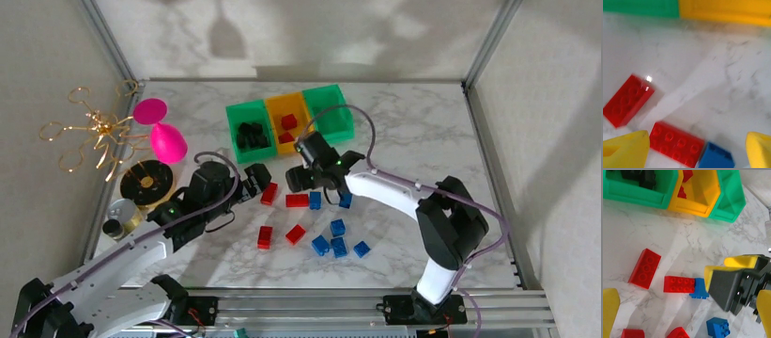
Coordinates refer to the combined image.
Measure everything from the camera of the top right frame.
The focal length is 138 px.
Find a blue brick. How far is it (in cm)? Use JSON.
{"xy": [716, 159], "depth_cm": 14.1}
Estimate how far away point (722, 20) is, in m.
0.164
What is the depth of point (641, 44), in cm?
20.3
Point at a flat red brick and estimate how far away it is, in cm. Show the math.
Location: (676, 143)
Edge pixels: (650, 132), (699, 155)
Span in the image = √((699 - 650)² + (155 - 132)²) = 54 px
Physical span ≈ 6.3 cm
Depth = focal length · physical span / span in the image = 138 · 6.3 / 54 = 16.1 cm
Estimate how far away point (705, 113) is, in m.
0.179
